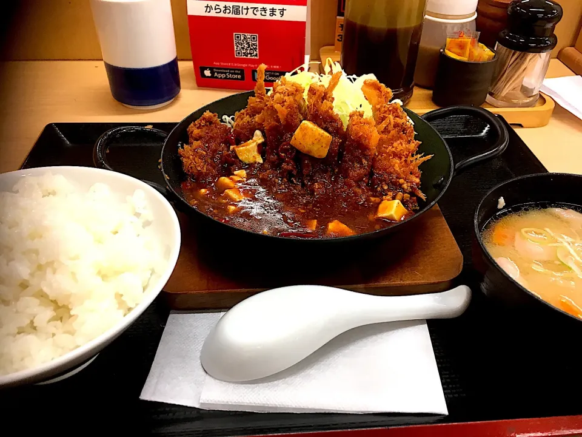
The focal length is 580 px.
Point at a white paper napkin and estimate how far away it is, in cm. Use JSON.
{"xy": [310, 380], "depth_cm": 30.1}
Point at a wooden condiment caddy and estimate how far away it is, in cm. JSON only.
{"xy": [508, 115], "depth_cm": 52.0}
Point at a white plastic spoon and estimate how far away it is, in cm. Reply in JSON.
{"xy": [307, 325], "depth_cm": 30.0}
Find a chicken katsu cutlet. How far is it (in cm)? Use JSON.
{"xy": [307, 159], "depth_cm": 38.8}
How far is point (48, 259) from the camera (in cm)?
28.3
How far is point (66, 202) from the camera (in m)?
0.310
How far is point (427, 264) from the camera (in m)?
0.351
